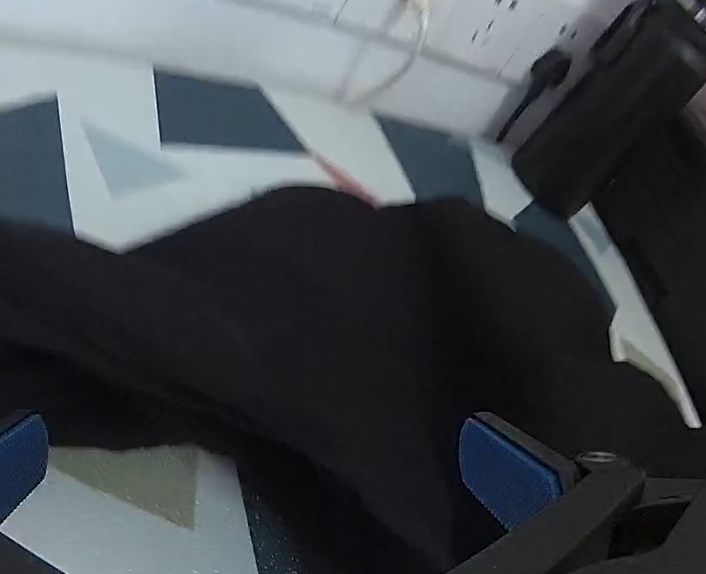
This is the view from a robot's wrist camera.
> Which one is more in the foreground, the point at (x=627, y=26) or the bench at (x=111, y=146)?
I'd say the bench at (x=111, y=146).
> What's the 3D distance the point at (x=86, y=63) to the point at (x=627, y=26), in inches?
Somewhere around 16.5 in.
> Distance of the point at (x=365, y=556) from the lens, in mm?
It's roughly 255 mm from the lens.
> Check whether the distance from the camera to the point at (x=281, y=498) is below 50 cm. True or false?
True.
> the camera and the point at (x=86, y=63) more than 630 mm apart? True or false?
False.
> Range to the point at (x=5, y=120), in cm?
Depth: 31.2 cm.
